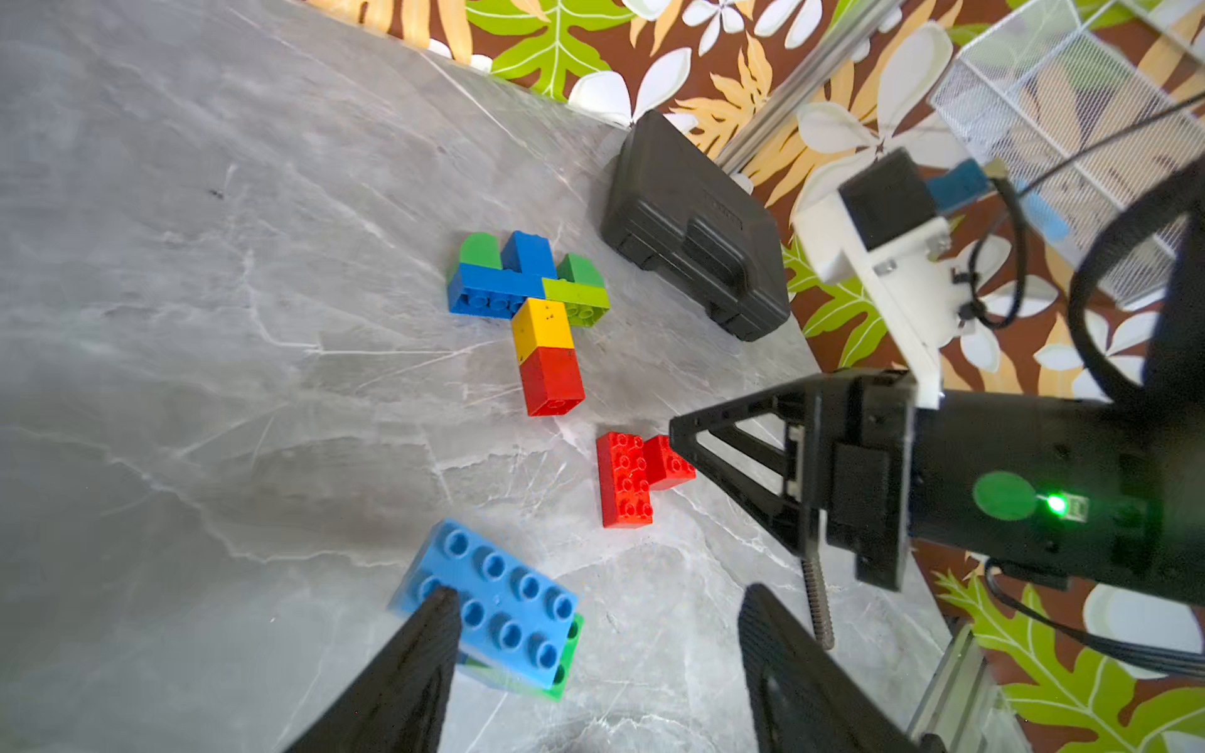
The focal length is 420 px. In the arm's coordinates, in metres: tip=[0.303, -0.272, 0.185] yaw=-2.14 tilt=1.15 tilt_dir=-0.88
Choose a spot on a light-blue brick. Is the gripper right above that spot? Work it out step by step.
Light-blue brick: at (496, 605)
Where the gripper would land: (478, 634)
Error right in the picture ~ 0.005 m
Error up in the picture ~ 0.008 m
Picture right, in the arm's axes = (cos(yaw), sin(yaw)) = (cos(-2.14), sin(-2.14)) = (-0.539, -0.842)
Picture up, in the arm's axes = (-sin(yaw), cos(yaw)) = (0.842, -0.539)
Move = error right * picture right + error up * picture up = 0.005 * (-0.539, -0.842) + 0.008 * (0.842, -0.539) = (0.004, -0.009) m
New position = tip + move = (0.303, -0.272) + (0.004, -0.009) = (0.307, -0.281) m
Distance to move = sqrt(0.004**2 + (-0.009)**2) = 0.010 m
Lined up (within 0.02 m)? 0.010 < 0.02, so yes
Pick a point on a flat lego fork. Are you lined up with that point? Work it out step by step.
Flat lego fork: at (531, 314)
Where the gripper would land: (478, 634)
Error right in the picture ~ 0.032 m
Error up in the picture ~ 0.194 m
Picture right, in the arm's axes = (cos(yaw), sin(yaw)) = (cos(-2.14), sin(-2.14)) = (-0.539, -0.842)
Picture up, in the arm's axes = (-sin(yaw), cos(yaw)) = (0.842, -0.539)
Move = error right * picture right + error up * picture up = 0.032 * (-0.539, -0.842) + 0.194 * (0.842, -0.539) = (0.146, -0.132) m
New position = tip + move = (0.303, -0.272) + (0.146, -0.132) = (0.449, -0.404) m
Distance to move = sqrt(0.146**2 + (-0.132)**2) = 0.197 m
Lined up (within 0.02 m)? 0.197 >= 0.02, so no
